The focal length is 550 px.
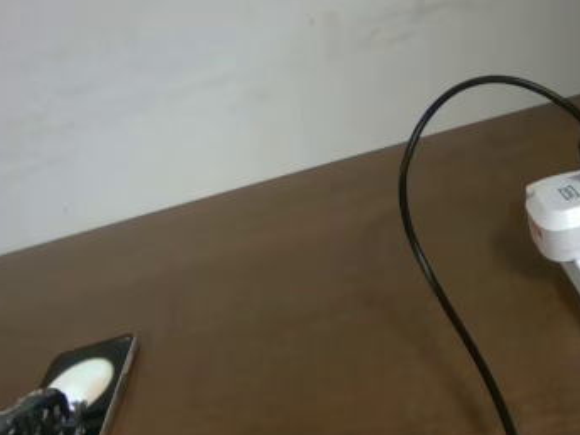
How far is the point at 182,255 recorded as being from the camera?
1.794 feet

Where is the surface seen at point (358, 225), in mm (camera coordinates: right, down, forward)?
(62, 7, 488)

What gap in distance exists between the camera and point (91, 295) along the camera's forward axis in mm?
536

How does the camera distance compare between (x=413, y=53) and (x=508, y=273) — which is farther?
(x=413, y=53)

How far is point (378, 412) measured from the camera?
0.993 feet

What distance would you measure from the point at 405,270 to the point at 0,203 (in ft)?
1.654

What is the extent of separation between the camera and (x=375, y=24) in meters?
0.551

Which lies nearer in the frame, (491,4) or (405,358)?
(405,358)

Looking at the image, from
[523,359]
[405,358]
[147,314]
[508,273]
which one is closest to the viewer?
[523,359]

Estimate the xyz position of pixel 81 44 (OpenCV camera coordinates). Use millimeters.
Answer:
(-210, -176, 578)

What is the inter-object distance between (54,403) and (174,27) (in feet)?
1.727

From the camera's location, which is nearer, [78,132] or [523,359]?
[523,359]

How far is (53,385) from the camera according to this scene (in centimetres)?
41.9

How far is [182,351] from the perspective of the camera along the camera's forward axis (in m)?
0.414

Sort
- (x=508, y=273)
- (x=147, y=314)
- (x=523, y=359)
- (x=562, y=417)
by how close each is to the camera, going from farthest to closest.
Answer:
(x=147, y=314)
(x=508, y=273)
(x=523, y=359)
(x=562, y=417)

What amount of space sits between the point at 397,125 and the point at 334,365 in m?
0.334

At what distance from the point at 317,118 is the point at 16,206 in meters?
0.372

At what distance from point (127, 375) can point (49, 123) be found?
33.3cm

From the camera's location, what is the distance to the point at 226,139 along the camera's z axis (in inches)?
24.38

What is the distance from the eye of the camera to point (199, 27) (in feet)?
1.845

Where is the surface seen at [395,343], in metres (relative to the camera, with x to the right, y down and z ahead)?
(0.068, 0.080, 0.344)

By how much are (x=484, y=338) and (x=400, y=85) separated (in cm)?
33.5

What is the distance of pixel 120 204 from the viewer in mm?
666
